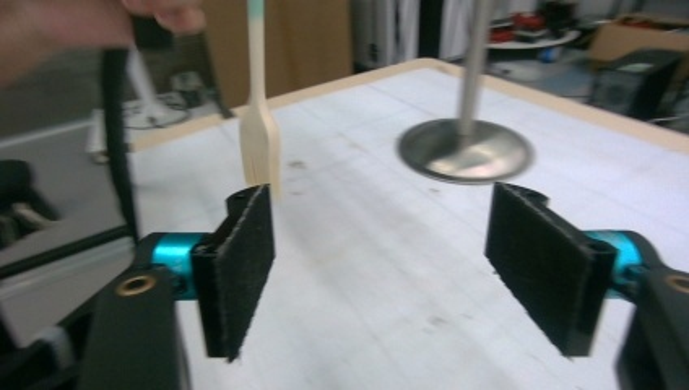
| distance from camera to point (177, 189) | 0.387 m |
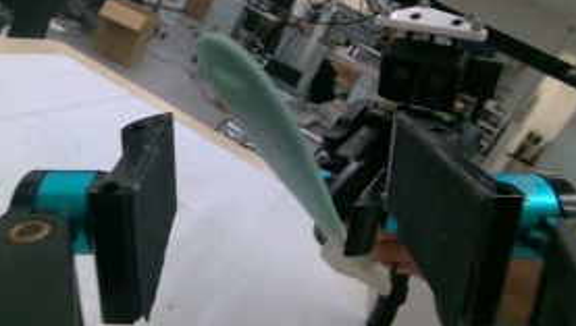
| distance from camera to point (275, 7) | 3.797 m |
